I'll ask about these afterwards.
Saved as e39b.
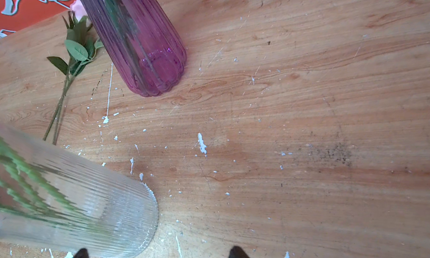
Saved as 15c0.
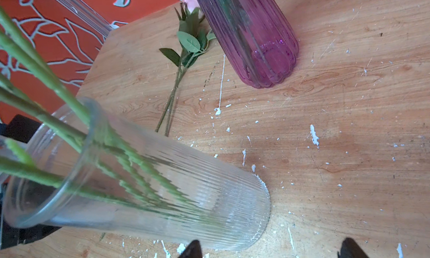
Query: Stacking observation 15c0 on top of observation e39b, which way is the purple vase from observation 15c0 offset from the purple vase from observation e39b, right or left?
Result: Right.
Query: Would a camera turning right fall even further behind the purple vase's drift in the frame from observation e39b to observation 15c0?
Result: No.
